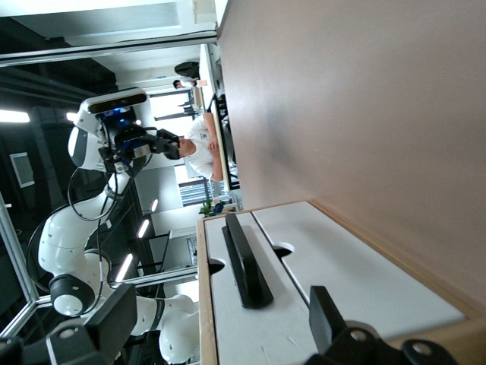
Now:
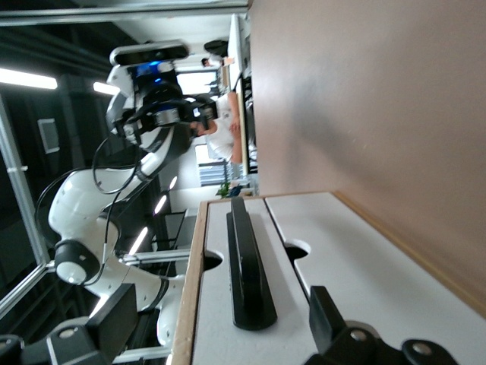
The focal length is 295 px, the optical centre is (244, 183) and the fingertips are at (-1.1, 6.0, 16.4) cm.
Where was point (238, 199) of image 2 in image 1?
[230, 214]
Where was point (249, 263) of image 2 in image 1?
[248, 261]
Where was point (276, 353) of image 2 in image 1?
[275, 321]
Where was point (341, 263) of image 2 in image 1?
[319, 256]
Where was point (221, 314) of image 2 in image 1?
[231, 302]
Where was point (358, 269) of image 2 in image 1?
[332, 260]
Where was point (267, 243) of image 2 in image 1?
[259, 248]
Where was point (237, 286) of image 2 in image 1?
[241, 280]
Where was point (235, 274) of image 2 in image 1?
[237, 272]
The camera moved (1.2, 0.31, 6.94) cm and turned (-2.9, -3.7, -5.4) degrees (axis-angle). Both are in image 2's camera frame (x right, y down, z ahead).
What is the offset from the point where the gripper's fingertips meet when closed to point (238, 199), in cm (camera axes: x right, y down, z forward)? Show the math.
In image 1: (230, 214)
Lens distortion: small
With the camera's turn undone = (230, 214) rotated by (2.9, 3.7, 5.4) degrees = (247, 198)
Shift in x = 247 - 238 = 9 px, too small to triangulate
Depth ≈ 32.9 cm
Right of the camera = (x - centre x) · depth / focal length = (238 - 244) · 32.9 / 295 = -0.7 cm
Down from the camera = (y - centre y) · depth / focal length = (199 - 183) · 32.9 / 295 = 1.8 cm
Offset = (right, down, depth) - fingertips = (-0.7, 1.8, 32.9) - (-1.1, 6.0, 16.4) = (0.4, -4.2, 16.5) cm
Would the fingertips close on that exact spot? no
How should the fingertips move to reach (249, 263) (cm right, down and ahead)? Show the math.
In image 1: (248, 261)
Lens distortion: small
With the camera's turn undone = (248, 261) rotated by (2.9, 3.7, 5.4) degrees = (260, 246)
Shift in y = 246 - 263 = -17 px
Pixels from centre = 246 - 183 = 63 px
Depth = (focal length · move down - pixels from centre · move ahead) / shift = (295 · 0.31 - 63 · 6.94) / (-17) = (91.45 - 437.22) / (-17) = -345.77 / (-17) = 20.3 cm
Right of the camera = (x - centre x) · depth / focal length = (249 - 244) · 20.3 / 295 = 0.3 cm
Down from the camera = (y - centre y) · depth / focal length = (263 - 183) · 20.3 / 295 = 5.5 cm
Offset = (right, down, depth) - fingertips = (0.3, 5.5, 20.3) - (-1.1, 6.0, 16.4) = (1.4, -0.5, 3.9) cm
Would the fingertips close on that exact spot? no
